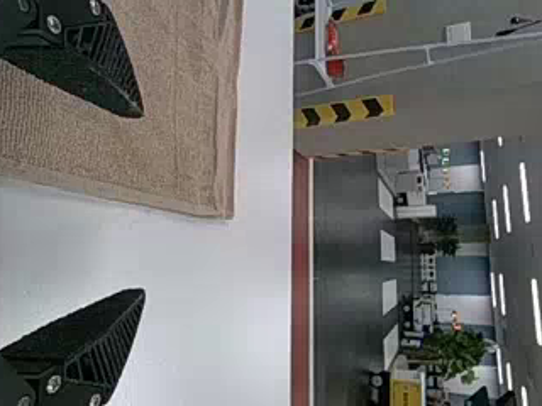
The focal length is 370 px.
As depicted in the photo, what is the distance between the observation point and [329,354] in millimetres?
3414

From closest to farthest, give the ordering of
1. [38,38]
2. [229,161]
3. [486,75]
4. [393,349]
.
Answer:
1. [38,38]
2. [229,161]
3. [486,75]
4. [393,349]

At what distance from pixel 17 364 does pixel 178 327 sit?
8.13 inches

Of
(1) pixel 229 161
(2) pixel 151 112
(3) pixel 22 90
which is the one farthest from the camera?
(1) pixel 229 161

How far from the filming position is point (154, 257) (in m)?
0.306

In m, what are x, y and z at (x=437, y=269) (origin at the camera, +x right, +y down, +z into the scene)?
(6.234, 2.500, 13.440)

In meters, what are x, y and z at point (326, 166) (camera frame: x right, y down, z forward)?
(0.554, -0.364, 3.666)

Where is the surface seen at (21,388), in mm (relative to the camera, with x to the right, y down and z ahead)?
(-85, 64, 129)

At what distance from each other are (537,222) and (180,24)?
8.076m

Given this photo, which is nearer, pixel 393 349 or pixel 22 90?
pixel 22 90

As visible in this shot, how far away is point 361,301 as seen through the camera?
476.8 cm

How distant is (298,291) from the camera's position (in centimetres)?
281.9

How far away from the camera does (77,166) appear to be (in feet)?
0.784

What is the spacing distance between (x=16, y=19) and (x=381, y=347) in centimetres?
656.5

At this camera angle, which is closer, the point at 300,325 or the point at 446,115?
the point at 446,115

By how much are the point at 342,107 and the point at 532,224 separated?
681.6 cm

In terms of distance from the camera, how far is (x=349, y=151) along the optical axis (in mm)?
2802

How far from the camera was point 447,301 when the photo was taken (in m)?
13.175

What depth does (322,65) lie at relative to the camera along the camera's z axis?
6.283 feet

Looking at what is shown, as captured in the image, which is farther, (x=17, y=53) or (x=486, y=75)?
(x=486, y=75)

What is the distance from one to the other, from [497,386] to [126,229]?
14247 millimetres

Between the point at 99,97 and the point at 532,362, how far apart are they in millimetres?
9614

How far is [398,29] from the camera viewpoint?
2.085 m
